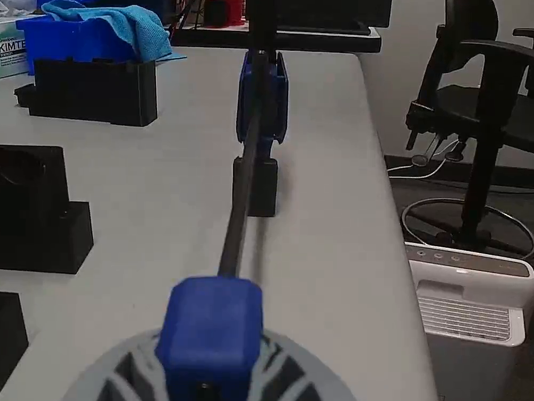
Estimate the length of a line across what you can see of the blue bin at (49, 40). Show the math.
Physical size ≈ 12.5 cm
Opposite edges: (25, 46), (116, 33)
Size in the image = sqrt((116 - 25)^2 + (46 - 33)^2) = 92 px
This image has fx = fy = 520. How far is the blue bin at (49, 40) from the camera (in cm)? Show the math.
Depth = focal length * physical size / size in the image = 520 * 12.5 / 92 = 70.7 cm
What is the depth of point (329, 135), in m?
0.479
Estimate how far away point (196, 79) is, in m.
0.697
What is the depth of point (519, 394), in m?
1.265
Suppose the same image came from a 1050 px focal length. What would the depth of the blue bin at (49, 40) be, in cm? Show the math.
Depth = focal length * physical size / size in the image = 1050 * 12.5 / 92 = 142.7 cm
